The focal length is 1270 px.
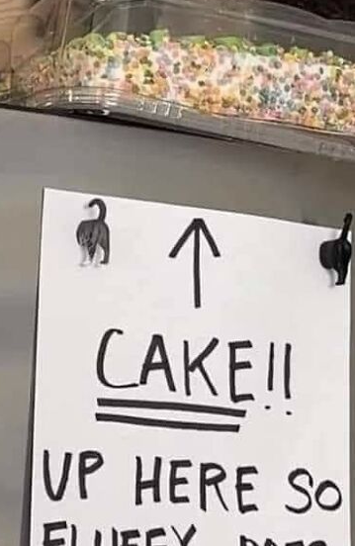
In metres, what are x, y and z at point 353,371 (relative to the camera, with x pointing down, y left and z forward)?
(0.07, -0.12, 0.89)

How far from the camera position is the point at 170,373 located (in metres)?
0.81

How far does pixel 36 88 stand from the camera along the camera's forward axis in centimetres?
88

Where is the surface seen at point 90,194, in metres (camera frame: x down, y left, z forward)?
(-0.05, 0.05, 0.80)

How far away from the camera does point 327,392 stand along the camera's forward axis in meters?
0.88

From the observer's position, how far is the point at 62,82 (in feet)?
2.78

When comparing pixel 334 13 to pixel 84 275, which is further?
pixel 334 13

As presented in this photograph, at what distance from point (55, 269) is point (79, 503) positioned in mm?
142

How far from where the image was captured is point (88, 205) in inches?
31.3

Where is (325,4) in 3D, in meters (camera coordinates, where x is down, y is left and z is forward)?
(-0.22, -0.12, 1.03)

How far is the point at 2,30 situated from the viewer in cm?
112

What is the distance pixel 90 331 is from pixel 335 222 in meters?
0.21

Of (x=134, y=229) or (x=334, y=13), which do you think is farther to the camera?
(x=334, y=13)

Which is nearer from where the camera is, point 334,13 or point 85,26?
point 85,26

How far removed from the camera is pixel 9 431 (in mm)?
752

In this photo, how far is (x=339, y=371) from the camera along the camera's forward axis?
884 millimetres

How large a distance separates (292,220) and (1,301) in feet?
0.74

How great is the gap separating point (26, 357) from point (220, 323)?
141 mm

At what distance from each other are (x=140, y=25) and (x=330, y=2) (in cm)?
22

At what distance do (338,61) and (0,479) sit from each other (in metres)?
0.39

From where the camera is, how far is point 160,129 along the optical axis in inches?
32.9
